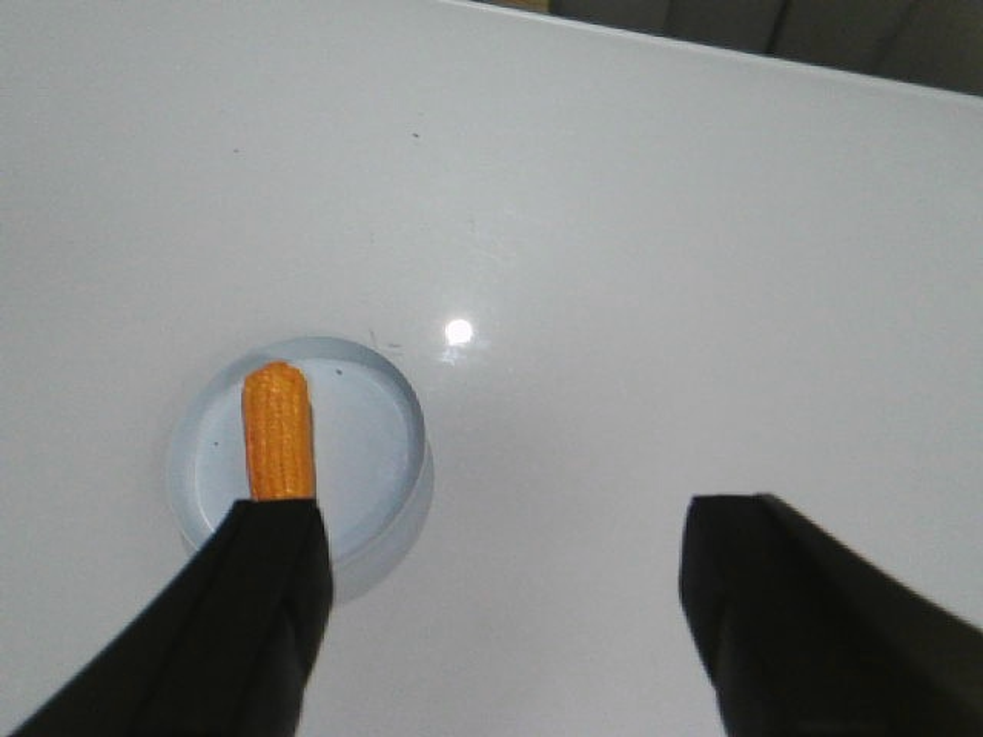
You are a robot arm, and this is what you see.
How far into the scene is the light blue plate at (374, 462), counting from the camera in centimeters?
54.7 centimeters

